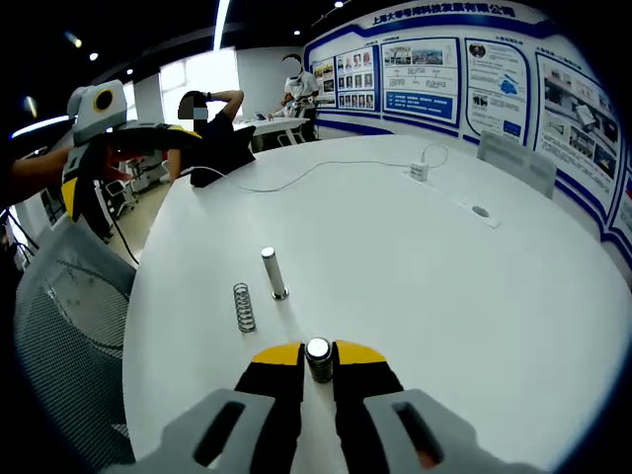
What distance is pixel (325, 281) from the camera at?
~21.4 centimeters
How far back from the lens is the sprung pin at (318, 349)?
~10.8 centimeters
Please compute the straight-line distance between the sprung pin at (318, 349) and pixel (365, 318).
~8.1 centimeters
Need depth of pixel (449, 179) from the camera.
~44.0 centimeters
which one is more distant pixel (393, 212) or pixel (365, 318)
pixel (393, 212)
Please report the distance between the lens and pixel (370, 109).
~251.8 centimeters
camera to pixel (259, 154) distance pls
~69.5 centimeters
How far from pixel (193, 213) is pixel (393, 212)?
~37.8 centimeters
